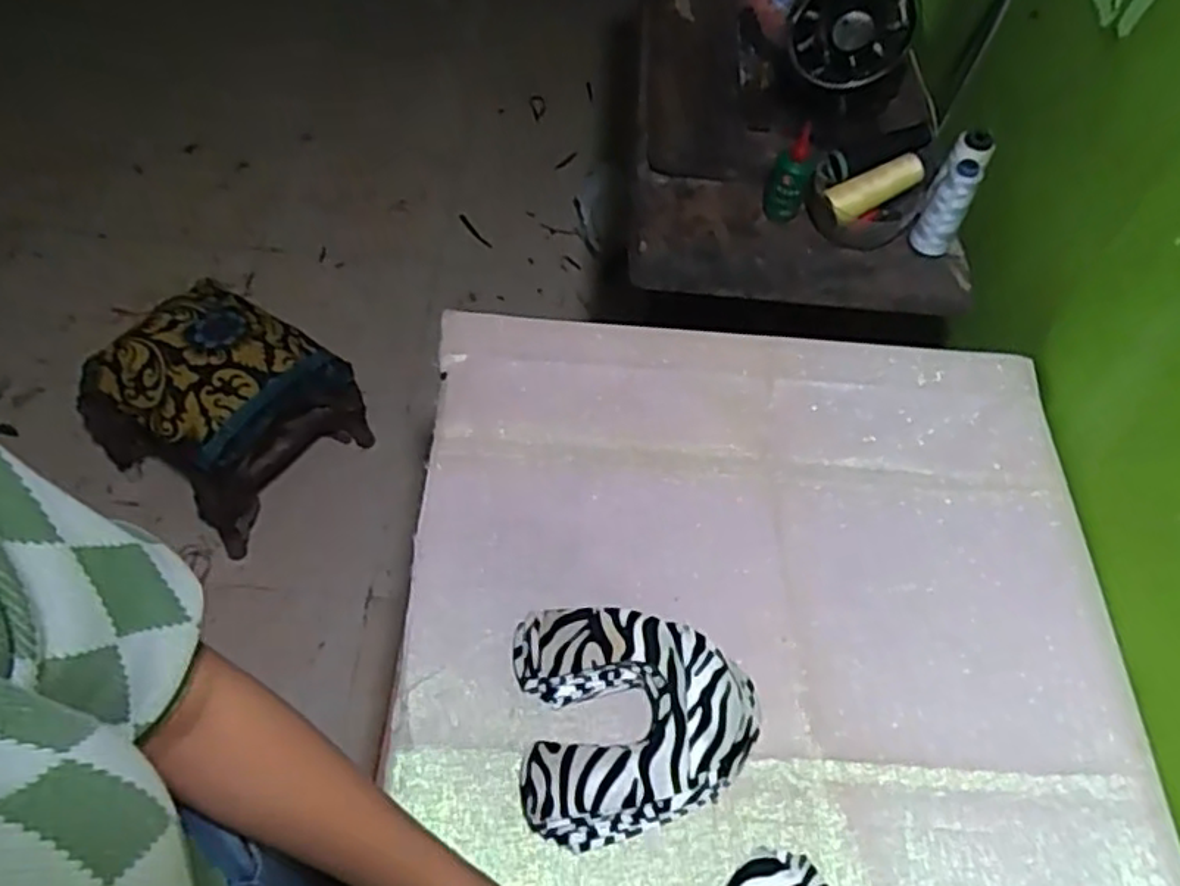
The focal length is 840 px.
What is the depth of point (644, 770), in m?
0.606
